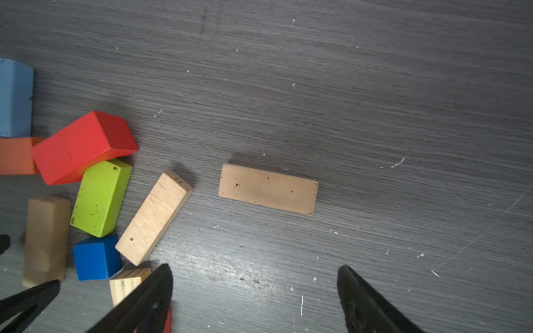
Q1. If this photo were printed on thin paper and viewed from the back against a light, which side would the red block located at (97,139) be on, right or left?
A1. Right.

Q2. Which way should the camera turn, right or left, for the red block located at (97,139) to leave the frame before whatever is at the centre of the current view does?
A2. Right.

